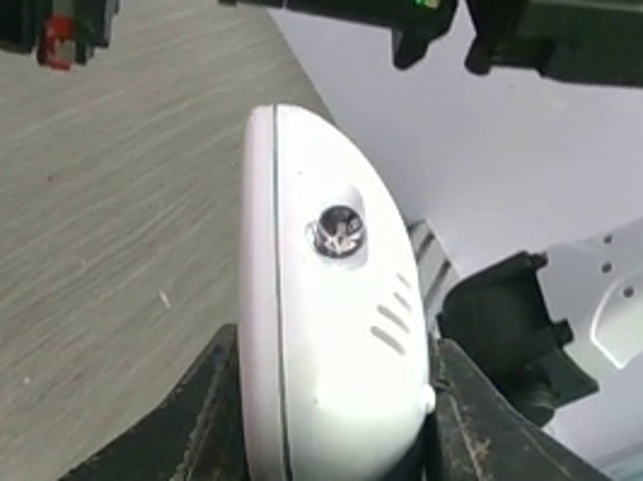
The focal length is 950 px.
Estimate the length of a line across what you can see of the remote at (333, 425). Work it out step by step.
Real size ≈ 1.9 cm
Edge pixels: (242, 431), (423, 420)
Size in the image = √((423 − 242)² + (431 − 420)²) = 181 px
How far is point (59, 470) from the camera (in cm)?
36.6
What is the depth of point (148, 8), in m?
0.602
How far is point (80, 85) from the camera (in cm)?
49.9
